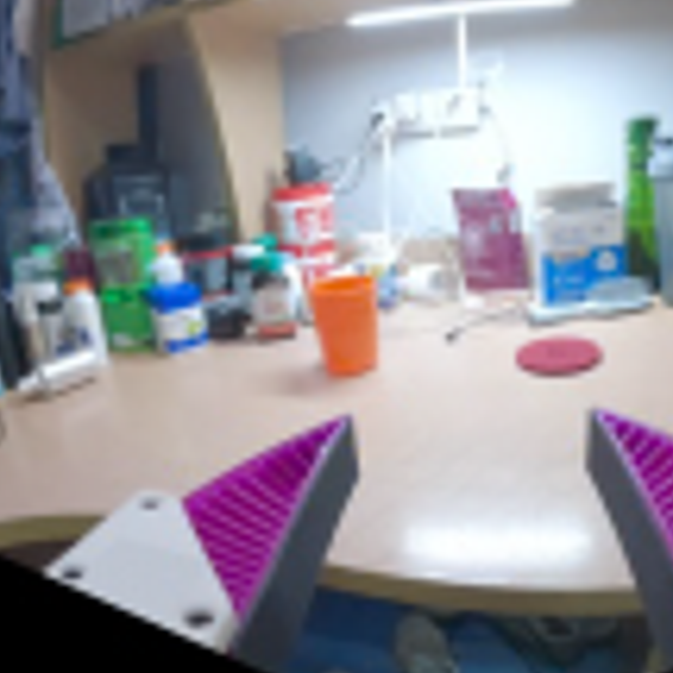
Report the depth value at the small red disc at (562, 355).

54.4 centimeters

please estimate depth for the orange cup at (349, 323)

57.7 centimeters

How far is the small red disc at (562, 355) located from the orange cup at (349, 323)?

22.7 centimeters

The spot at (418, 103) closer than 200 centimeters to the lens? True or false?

True

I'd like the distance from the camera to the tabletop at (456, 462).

40.6 centimeters

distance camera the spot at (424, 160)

96.6 centimeters

